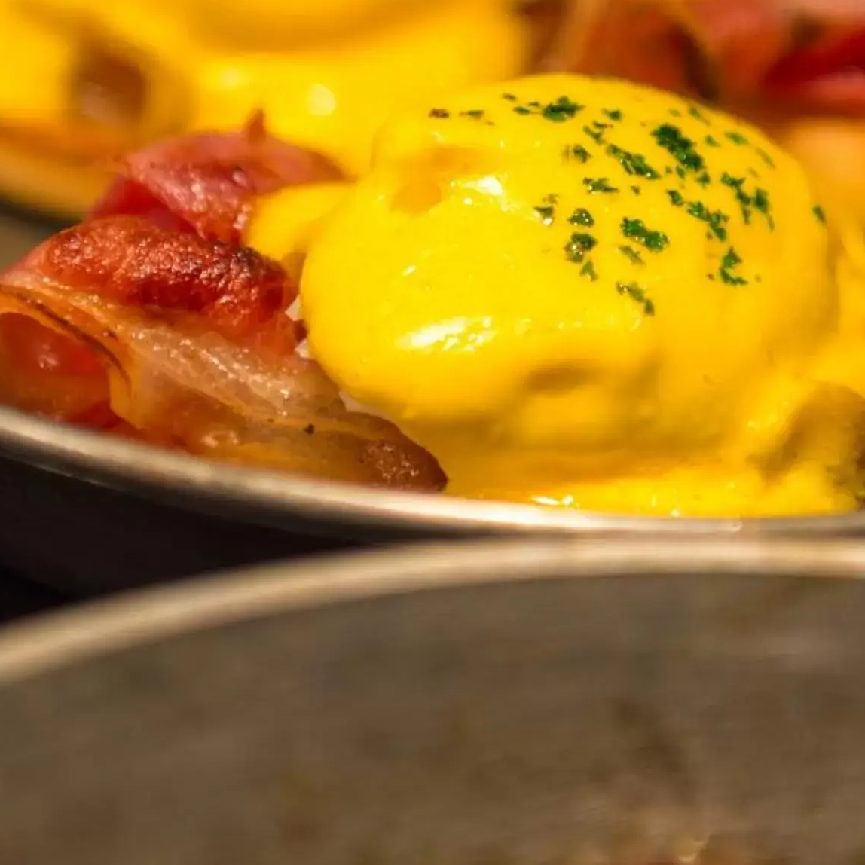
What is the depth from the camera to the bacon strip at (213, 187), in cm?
59.5
